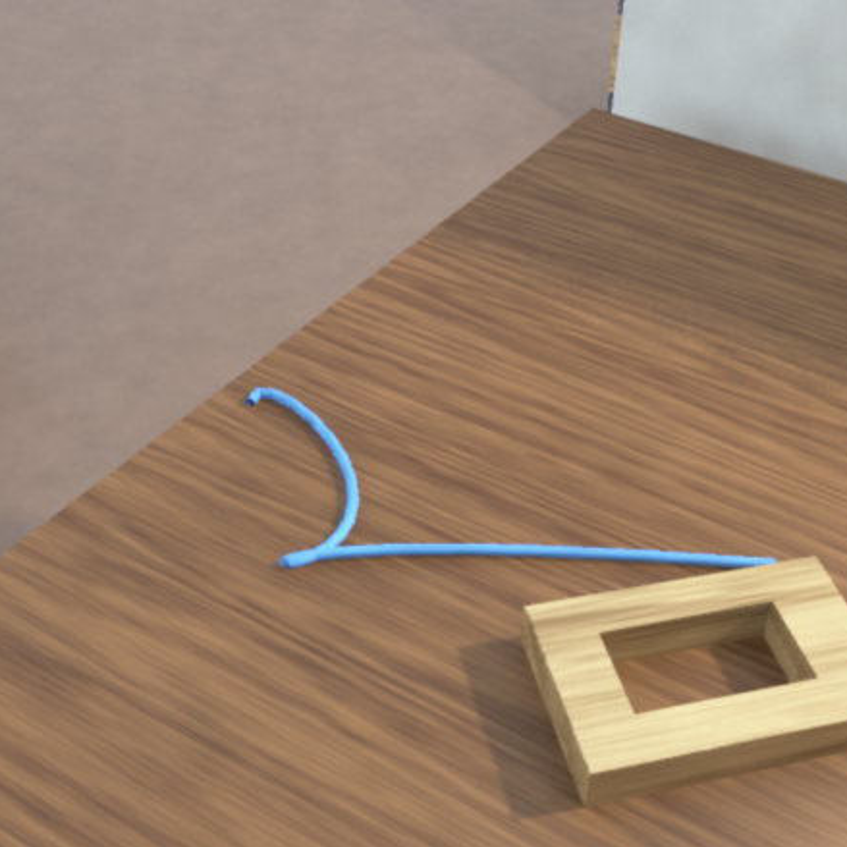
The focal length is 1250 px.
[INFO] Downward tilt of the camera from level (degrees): 39
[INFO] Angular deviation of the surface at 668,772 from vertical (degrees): 0
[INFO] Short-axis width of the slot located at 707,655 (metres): 0.041
